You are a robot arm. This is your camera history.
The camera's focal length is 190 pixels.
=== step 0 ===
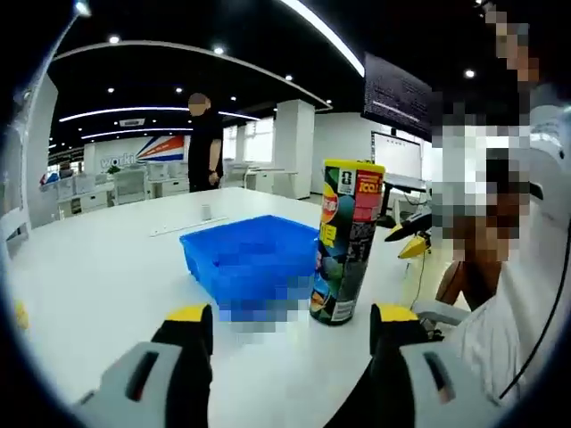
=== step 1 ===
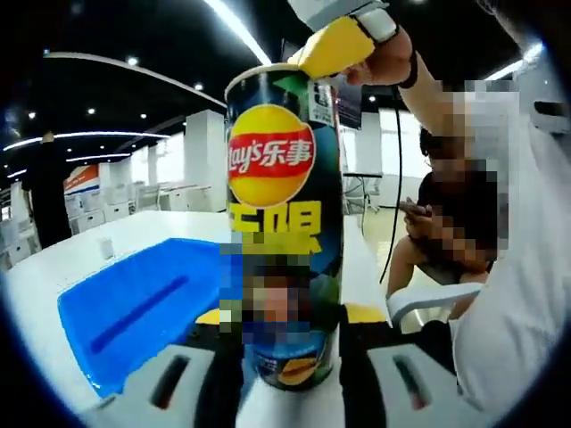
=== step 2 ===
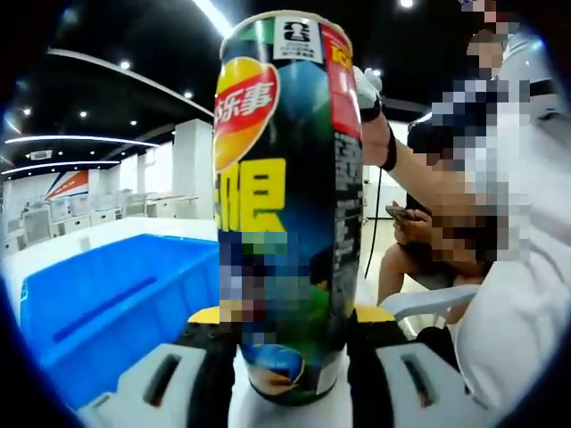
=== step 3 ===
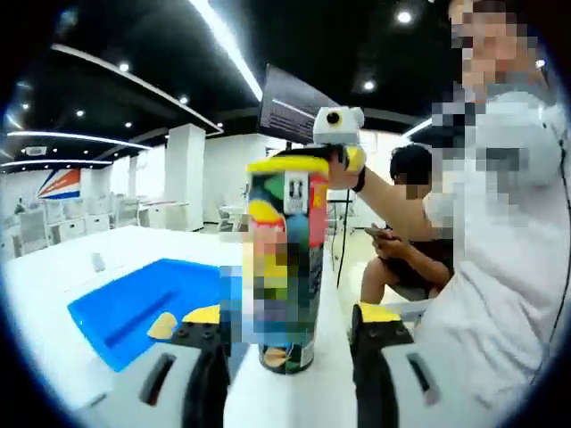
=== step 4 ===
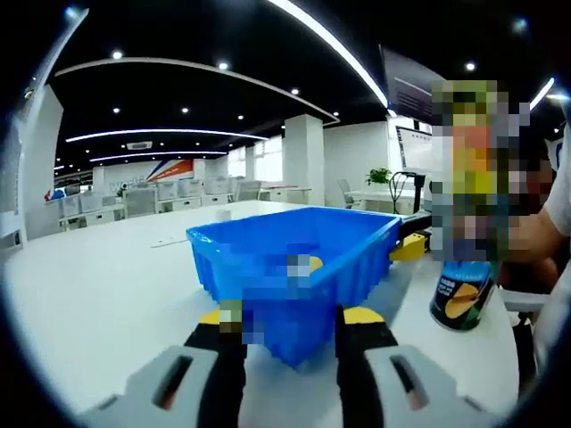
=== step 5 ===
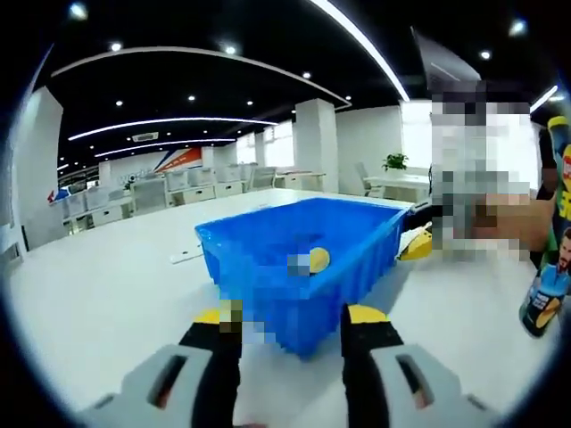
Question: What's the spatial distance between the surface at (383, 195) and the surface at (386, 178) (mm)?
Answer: 203 millimetres

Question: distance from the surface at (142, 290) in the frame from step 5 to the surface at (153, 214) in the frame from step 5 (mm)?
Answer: 621 millimetres

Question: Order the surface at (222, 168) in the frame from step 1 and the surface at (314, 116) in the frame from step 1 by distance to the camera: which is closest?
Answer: the surface at (314, 116) in the frame from step 1

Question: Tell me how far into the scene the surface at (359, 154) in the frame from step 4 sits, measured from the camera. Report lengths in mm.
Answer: 4453 millimetres

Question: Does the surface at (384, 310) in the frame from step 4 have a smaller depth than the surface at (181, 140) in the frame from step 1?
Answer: yes

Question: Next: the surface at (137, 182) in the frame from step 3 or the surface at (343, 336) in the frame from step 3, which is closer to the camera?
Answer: the surface at (343, 336) in the frame from step 3

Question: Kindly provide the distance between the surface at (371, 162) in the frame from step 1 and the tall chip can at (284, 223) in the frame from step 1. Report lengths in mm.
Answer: 4561 millimetres

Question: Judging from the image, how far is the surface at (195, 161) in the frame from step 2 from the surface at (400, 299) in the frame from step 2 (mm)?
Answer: 4276 millimetres

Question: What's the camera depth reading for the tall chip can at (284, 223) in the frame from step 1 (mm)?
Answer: 76 millimetres

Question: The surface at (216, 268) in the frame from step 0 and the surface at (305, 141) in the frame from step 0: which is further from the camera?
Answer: the surface at (305, 141) in the frame from step 0

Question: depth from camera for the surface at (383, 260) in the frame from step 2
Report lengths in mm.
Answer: 919 millimetres

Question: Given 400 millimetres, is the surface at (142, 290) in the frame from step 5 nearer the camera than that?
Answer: yes

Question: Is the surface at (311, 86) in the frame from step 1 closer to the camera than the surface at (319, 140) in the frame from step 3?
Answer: yes

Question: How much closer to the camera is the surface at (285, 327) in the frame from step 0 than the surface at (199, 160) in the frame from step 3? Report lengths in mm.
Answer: 3769 millimetres

